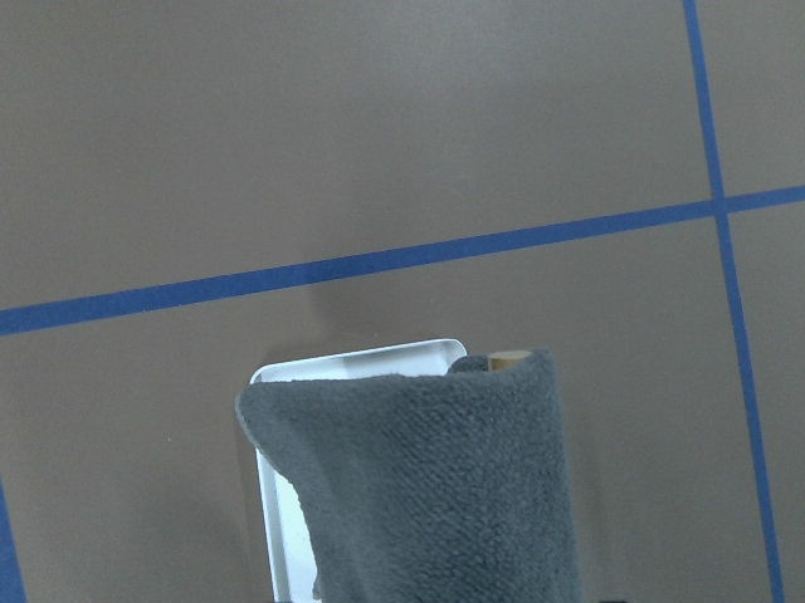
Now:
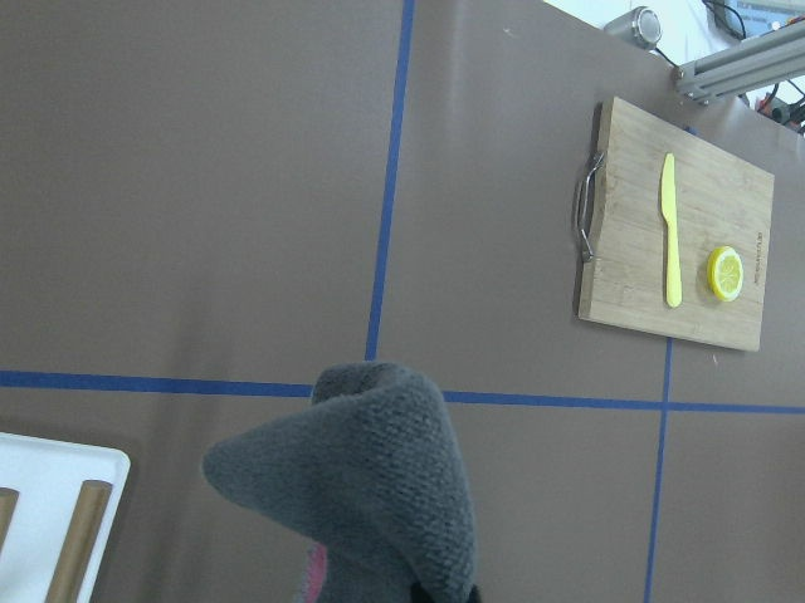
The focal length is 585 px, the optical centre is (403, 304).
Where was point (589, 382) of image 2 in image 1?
out of view
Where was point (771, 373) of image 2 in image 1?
out of view
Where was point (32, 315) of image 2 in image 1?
[328, 183]
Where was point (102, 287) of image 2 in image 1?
[393, 128]
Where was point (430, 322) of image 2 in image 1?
[770, 94]
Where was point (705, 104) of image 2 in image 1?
out of view
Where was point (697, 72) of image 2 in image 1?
out of view
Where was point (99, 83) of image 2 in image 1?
out of view
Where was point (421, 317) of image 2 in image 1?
[758, 90]
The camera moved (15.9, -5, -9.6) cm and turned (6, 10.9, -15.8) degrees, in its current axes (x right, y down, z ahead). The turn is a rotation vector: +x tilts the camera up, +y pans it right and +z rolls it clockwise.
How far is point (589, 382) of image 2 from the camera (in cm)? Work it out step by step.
Match in image 1: out of view, so can't triangulate
Depth ≈ 62.5 cm
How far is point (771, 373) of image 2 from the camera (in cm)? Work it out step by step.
Match in image 1: out of view, so can't triangulate
Depth ≈ 81.5 cm
